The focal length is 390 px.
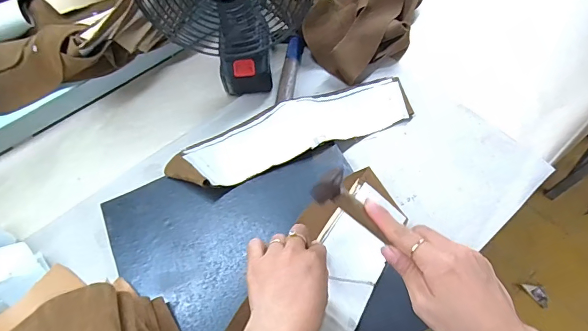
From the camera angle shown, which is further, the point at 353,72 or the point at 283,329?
the point at 353,72

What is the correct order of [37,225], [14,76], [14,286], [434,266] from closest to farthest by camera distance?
[434,266] → [14,286] → [37,225] → [14,76]

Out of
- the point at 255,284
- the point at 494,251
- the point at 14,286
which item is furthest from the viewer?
the point at 494,251

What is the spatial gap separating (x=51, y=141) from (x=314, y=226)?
420mm

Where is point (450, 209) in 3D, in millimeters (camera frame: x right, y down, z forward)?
(197, 55, 496)

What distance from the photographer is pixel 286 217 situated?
48.8 centimetres

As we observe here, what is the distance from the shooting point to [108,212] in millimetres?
491

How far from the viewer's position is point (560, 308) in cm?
108.1

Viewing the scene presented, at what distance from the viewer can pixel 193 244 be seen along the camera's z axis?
0.47m

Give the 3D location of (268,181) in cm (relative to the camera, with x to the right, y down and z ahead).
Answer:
(-3.3, 2.0, 50.7)

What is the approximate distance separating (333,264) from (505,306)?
0.18 metres

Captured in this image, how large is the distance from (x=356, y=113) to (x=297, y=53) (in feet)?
0.51

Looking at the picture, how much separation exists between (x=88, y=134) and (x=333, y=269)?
0.42 meters

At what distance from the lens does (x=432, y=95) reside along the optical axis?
576mm

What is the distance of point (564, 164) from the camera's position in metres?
1.29

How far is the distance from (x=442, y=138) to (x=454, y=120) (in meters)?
0.03

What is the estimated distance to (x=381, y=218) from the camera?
0.34 meters

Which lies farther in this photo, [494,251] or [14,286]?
[494,251]

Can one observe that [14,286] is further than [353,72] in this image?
No

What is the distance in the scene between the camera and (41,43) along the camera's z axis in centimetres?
56.8

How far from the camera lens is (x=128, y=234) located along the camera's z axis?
0.48 meters

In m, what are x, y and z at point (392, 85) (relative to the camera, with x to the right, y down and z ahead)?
(0.145, -0.118, 0.580)

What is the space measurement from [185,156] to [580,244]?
119.1cm
